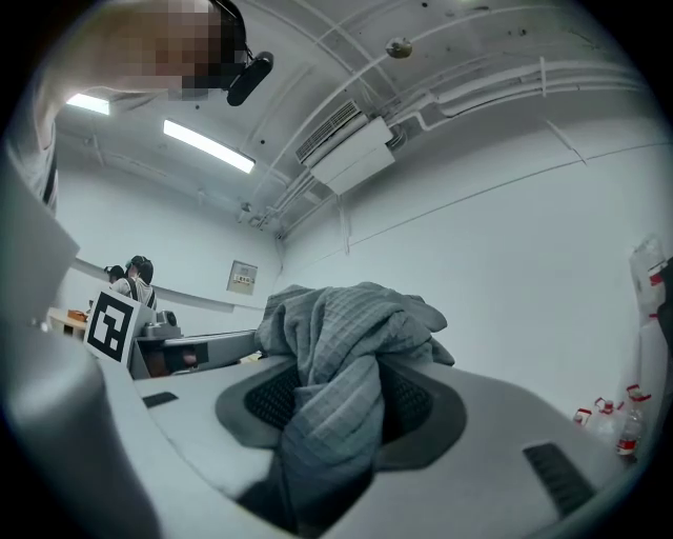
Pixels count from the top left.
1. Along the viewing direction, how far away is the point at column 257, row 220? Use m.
2.85m.
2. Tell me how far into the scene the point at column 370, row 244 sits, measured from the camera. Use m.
1.73m.
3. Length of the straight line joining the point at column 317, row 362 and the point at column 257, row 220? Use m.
3.37m.
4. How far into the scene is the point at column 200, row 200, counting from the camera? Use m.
2.04m.
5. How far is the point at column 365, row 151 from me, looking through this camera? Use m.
1.46m.
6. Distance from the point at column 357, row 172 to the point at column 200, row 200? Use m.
2.57m.
